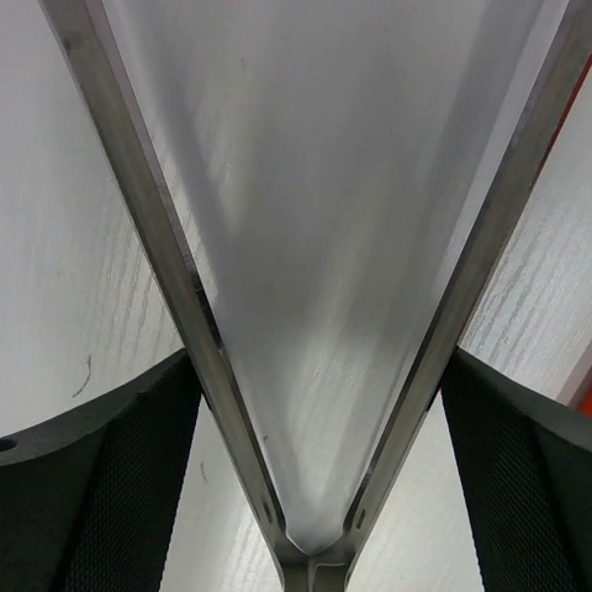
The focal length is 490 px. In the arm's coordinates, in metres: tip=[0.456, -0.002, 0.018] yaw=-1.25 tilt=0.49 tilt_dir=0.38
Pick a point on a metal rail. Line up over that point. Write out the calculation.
Metal rail: pixel (79, 21)
Going straight down, the gripper lands at: (321, 351)
Error right in the image ≈ -0.058 m
Error up in the image ≈ 0.092 m
Image right, in the arm's axes = (cos(yaw), sin(yaw)) = (cos(-1.25), sin(-1.25)) = (0.315, -0.949)
Image up, in the arm's axes = (-sin(yaw), cos(yaw)) = (0.949, 0.315)
Move = error right * image right + error up * image up = -0.058 * (0.315, -0.949) + 0.092 * (0.949, 0.315) = (0.069, 0.084) m
Target = tip + move = (0.456, -0.002) + (0.069, 0.084) = (0.525, 0.082) m
Distance to move = sqrt(0.069^2 + 0.084^2) = 0.109 m
Already lined up (within 0.02 m)? 0.109 >= 0.02, so no
